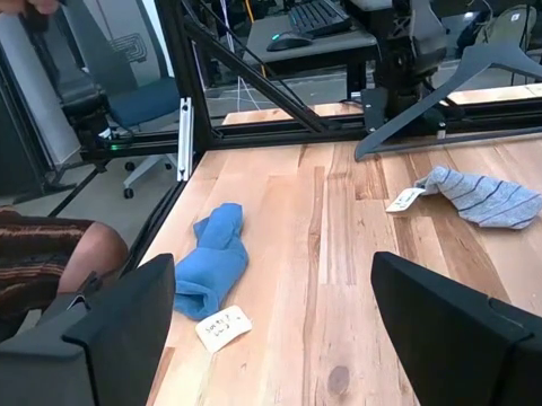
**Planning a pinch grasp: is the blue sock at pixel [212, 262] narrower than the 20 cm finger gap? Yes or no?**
Yes.

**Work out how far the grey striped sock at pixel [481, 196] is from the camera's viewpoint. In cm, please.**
42.1

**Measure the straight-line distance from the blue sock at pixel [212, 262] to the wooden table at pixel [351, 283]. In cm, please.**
15.0

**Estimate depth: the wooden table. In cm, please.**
37.8

